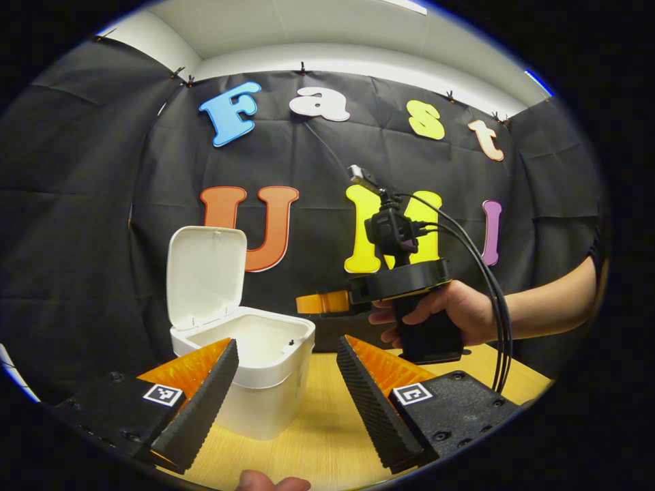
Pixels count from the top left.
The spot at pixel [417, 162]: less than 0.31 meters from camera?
no

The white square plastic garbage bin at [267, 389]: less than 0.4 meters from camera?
yes

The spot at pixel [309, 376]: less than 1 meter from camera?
yes

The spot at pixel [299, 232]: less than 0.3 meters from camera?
no

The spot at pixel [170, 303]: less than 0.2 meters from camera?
no

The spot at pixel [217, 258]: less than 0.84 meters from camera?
yes

